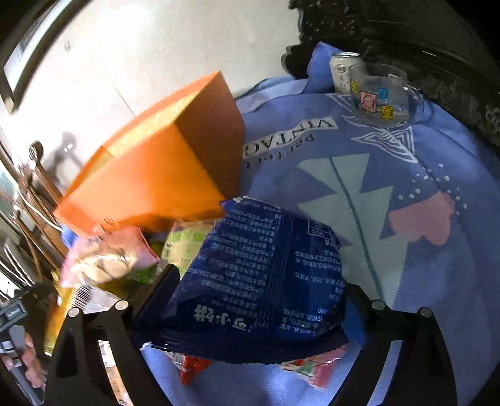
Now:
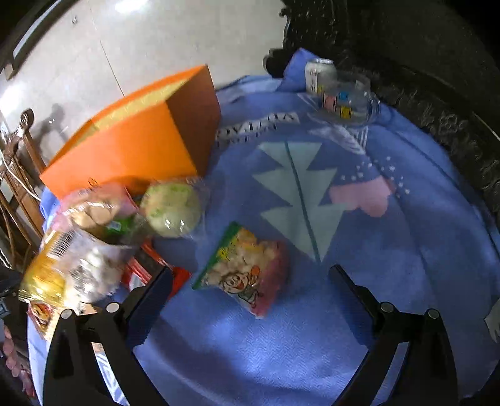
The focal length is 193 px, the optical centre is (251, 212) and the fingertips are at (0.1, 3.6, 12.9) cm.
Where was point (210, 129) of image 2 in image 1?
[235, 147]
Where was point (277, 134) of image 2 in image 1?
[315, 145]
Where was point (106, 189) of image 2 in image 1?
[119, 238]
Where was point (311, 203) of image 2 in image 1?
[371, 237]
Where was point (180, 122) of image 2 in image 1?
[199, 145]
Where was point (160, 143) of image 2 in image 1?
[177, 172]
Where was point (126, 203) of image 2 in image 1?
[144, 253]
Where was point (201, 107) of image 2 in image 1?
[221, 122]
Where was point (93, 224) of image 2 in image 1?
[108, 278]
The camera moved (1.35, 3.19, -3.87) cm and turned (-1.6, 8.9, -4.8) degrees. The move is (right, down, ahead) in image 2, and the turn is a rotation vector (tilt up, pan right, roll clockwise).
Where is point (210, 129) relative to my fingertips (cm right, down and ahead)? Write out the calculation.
Same point in image 1: (235, 147)
Lens distortion: small
Corrected for the turn = (235, 147) rotated by (1.6, -8.9, 4.8) degrees = (210, 137)
Disparity in y = 137 − 129 = 8 px, too small to triangulate
Depth ≈ 27.6 cm
Right of the camera ≈ -6.4 cm
Down from the camera ≈ -12.9 cm
Offset = (right, down, depth) − fingertips = (-6.4, -12.9, 27.6) − (0.1, 3.6, 12.9) = (-6.5, -16.5, 14.7) cm
Is that point where the fingertips would close? no
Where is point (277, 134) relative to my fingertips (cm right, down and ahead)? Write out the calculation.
Same point in image 1: (315, 145)
Lens distortion: too large to triangulate
Depth ≈ 25.3 cm
Right of the camera ≈ 3.6 cm
Down from the camera ≈ -11.0 cm
Offset = (right, down, depth) − fingertips = (3.6, -11.0, 25.3) − (0.1, 3.6, 12.9) = (3.5, -14.6, 12.4) cm
Is that point where the fingertips would close? no
